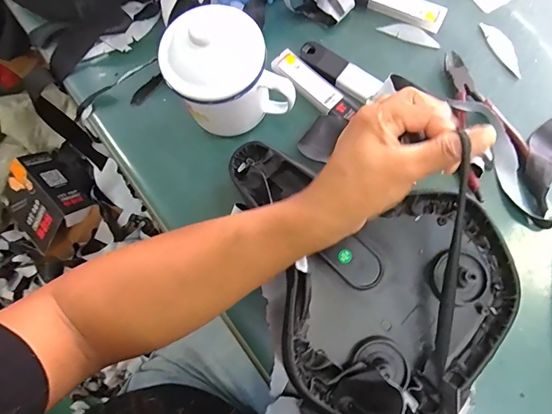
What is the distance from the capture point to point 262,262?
0.252m

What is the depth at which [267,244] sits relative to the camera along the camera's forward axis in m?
0.244

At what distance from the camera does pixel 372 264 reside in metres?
0.293

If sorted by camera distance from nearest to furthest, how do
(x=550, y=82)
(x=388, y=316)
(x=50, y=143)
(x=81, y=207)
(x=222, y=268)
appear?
(x=222, y=268)
(x=388, y=316)
(x=550, y=82)
(x=81, y=207)
(x=50, y=143)

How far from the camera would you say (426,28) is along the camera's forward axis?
0.386 metres

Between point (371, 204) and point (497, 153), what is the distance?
0.638 feet

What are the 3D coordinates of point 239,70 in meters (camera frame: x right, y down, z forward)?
(-0.028, -0.106, 0.290)

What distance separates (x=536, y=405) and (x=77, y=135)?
0.596m

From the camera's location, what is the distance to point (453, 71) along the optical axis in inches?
14.38

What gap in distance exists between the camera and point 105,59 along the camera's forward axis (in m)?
0.418

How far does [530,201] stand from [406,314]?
0.546ft

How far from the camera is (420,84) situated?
375 mm

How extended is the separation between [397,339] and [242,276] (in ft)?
0.423

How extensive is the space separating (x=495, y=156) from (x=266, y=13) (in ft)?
0.916

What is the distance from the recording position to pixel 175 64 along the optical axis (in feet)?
0.961

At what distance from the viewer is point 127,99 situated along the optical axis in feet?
1.287

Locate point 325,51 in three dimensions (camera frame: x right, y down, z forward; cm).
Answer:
(5.1, -16.0, 37.9)

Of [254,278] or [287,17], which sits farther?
[287,17]

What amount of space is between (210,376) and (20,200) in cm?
49.5

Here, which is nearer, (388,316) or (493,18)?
(388,316)

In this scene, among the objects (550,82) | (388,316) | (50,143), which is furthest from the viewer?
(50,143)

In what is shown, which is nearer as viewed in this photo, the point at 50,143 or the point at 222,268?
the point at 222,268

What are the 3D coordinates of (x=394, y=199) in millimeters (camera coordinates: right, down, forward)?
(74, -5, 231)
